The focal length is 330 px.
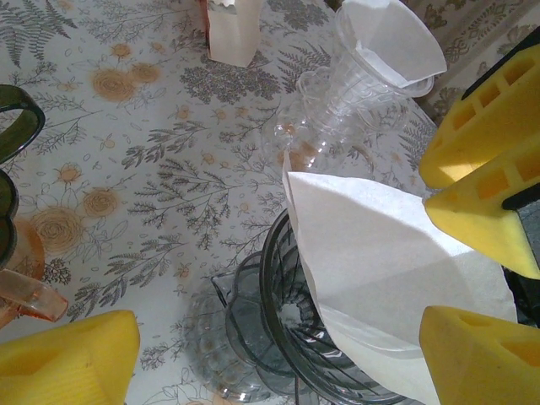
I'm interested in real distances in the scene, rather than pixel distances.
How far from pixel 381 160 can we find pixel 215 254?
0.994ft

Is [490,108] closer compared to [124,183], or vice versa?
[490,108]

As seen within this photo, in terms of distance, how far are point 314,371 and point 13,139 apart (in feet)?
0.596

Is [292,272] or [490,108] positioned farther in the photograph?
[292,272]

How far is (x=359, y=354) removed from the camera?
132 mm

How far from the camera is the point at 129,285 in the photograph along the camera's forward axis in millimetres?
275

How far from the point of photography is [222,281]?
21.6cm

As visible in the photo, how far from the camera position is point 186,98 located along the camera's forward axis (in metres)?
0.391

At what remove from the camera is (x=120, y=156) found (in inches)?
12.71

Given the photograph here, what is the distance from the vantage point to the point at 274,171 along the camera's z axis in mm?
396

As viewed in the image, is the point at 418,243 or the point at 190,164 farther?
the point at 190,164

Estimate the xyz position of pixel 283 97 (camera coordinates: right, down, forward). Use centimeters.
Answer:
(1.6, -15.0, 46.6)

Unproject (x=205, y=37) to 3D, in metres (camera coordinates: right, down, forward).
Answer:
(-0.093, -0.229, 0.452)

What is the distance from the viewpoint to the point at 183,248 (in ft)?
1.012

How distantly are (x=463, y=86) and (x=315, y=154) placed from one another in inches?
14.77

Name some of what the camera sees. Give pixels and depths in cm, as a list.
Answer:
- dripper (287, 337): 13.5 cm

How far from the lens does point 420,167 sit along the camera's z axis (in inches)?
5.78

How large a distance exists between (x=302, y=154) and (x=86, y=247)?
0.872 feet
